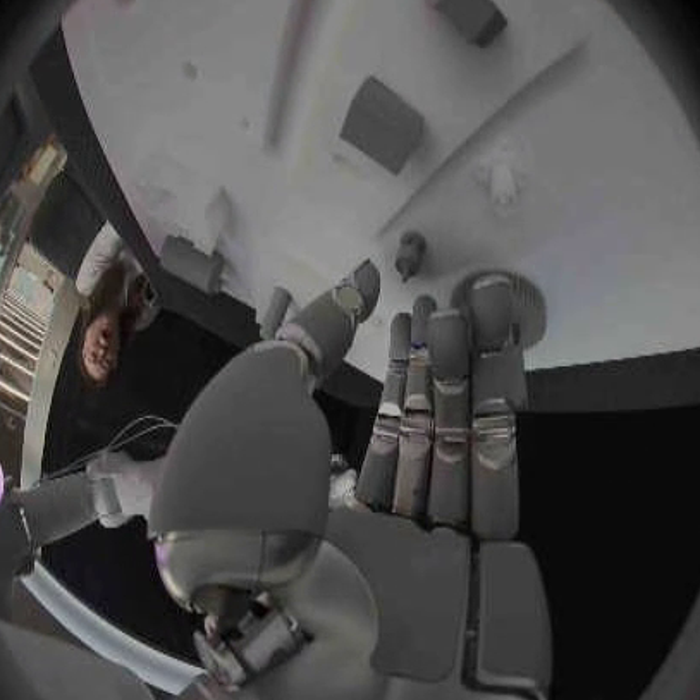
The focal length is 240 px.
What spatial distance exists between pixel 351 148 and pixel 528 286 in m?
0.10

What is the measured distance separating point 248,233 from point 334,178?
0.305 feet

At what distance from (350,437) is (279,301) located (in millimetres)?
1110

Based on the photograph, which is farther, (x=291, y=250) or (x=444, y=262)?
(x=291, y=250)

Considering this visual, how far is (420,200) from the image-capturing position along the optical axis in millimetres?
95

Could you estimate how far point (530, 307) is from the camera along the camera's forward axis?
10.0cm

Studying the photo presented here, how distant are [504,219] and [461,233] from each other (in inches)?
0.84

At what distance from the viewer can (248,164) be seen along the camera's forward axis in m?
0.10

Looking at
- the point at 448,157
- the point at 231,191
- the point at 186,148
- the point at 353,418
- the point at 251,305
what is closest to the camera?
the point at 448,157

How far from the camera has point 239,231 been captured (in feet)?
0.52

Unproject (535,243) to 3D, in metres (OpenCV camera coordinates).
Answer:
(0.084, -0.041, 0.084)

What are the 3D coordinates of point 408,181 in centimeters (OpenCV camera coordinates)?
(2.3, -5.4, 8.4)

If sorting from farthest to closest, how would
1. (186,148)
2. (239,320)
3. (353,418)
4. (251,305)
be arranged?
(353,418) > (239,320) > (251,305) > (186,148)

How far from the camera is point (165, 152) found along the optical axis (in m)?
0.10

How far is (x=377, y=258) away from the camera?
0.13m

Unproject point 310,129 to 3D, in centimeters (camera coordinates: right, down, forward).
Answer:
(-1.5, -7.1, 7.8)

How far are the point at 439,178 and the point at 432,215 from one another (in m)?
0.02

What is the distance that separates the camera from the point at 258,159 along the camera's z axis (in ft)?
0.34

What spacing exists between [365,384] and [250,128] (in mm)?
370

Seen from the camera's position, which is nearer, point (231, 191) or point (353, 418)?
point (231, 191)

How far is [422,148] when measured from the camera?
7.1 centimetres

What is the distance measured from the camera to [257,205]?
13.2 cm

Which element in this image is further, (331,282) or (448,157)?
(331,282)
